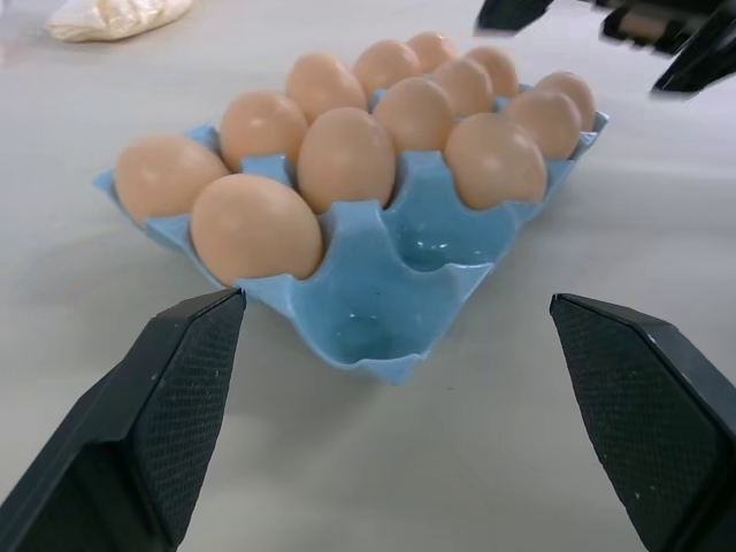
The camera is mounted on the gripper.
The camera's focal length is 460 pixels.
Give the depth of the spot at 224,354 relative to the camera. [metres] about 0.089 m
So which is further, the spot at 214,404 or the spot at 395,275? the spot at 395,275
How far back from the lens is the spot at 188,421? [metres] about 0.070 m
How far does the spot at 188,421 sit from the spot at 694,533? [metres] about 0.074 m
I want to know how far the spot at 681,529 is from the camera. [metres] about 0.063 m
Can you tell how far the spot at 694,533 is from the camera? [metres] about 0.061 m
